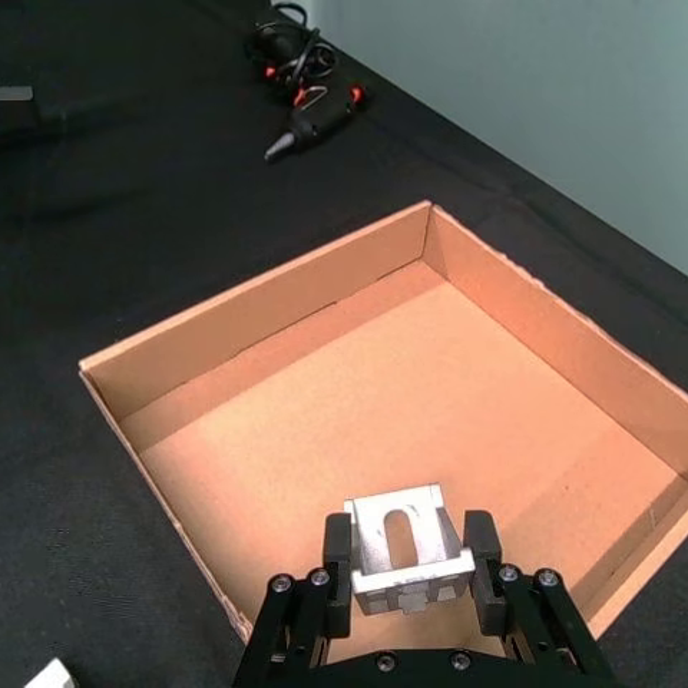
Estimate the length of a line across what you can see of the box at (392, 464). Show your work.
Real size ≈ 20.5 cm
Opposite edges: (207, 579), (605, 334)
Apparent size = √((605 - 207)² + (579 - 334)²) = 467 px
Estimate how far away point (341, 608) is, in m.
0.135
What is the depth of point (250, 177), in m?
0.387
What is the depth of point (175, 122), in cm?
42.2
